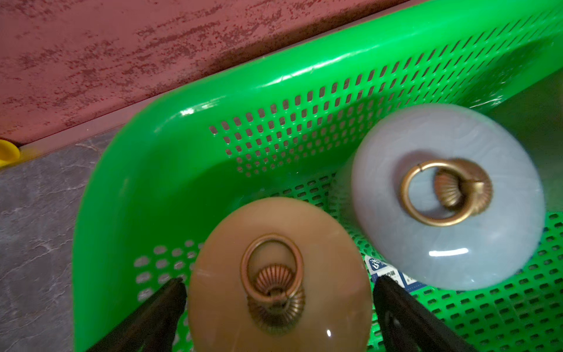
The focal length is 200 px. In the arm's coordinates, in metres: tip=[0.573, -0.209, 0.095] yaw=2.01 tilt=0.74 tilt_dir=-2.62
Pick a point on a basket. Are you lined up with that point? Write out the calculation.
Basket: at (257, 132)
Going straight down, the gripper lands at: (279, 286)
Offset right in the picture ≈ -0.014 m
Offset up in the picture ≈ 0.081 m
Picture right, in the arm's axes = (cos(yaw), sin(yaw)) = (cos(2.01), sin(2.01)) = (-0.425, 0.905)
Picture up, in the arm's axes = (-sin(yaw), cos(yaw)) = (-0.905, -0.425)
Move = offset right · picture right + offset up · picture up = -0.014 · (-0.425, 0.905) + 0.081 · (-0.905, -0.425) = (-0.067, -0.047) m
New position = tip + move = (0.573, -0.209) + (-0.067, -0.047) = (0.506, -0.256) m
Distance to move = √((-0.067)² + (-0.047)²) = 0.082 m
Lined up (within 0.02 m)? 0.082 ≥ 0.02, so no
